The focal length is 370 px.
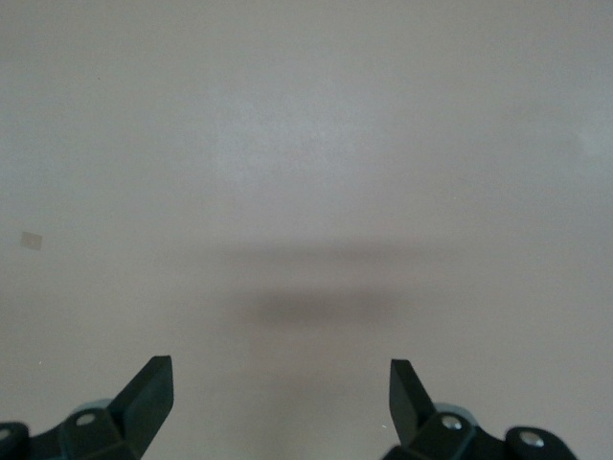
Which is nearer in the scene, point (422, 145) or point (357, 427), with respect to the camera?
point (422, 145)

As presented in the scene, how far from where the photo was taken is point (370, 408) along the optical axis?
0.600 metres

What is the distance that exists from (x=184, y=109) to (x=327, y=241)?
0.286 meters

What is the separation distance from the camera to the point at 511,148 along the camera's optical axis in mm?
556

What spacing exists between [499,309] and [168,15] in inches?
26.17

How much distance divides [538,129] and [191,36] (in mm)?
530

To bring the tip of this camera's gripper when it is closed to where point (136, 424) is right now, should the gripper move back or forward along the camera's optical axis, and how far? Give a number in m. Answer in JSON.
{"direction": "back", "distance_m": 0.045}

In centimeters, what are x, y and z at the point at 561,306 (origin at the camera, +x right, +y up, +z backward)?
(40.4, -11.9, -58.7)

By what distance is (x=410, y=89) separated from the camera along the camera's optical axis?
54.2 cm

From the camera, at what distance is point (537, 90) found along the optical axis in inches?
21.50

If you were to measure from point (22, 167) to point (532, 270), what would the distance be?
791 millimetres

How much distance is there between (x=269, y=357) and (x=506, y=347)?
38.1 cm

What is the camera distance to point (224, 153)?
1.794 ft

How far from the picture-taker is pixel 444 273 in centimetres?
57.7

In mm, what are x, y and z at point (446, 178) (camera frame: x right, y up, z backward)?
(208, 80, -559)

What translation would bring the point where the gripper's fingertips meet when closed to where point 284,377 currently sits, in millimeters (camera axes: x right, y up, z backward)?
(-28, -173, -427)

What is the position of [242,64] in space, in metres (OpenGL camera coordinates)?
(-0.095, 0.241, -0.532)

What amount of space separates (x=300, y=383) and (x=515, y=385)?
35.3cm

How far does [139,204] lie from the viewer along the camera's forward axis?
0.553 meters

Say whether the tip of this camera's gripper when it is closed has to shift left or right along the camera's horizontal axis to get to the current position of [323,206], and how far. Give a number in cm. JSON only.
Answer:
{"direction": "right", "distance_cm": 3.2}

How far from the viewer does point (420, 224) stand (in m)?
0.567

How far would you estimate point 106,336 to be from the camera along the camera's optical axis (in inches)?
22.66

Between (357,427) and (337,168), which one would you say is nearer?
(337,168)

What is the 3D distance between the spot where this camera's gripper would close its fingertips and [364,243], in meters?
0.417
